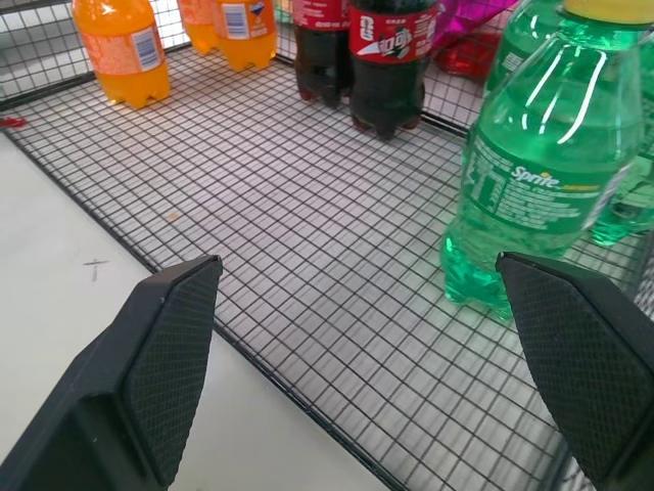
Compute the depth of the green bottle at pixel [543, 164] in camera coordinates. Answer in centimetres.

about 15.3 cm

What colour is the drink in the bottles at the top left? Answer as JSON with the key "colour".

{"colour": "orange"}

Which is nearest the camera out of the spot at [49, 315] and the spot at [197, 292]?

the spot at [197, 292]

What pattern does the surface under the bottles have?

A dark wire grid

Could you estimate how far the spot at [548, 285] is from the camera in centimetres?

about 8.3 cm

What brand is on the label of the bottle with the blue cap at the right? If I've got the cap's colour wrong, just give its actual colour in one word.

Yellow

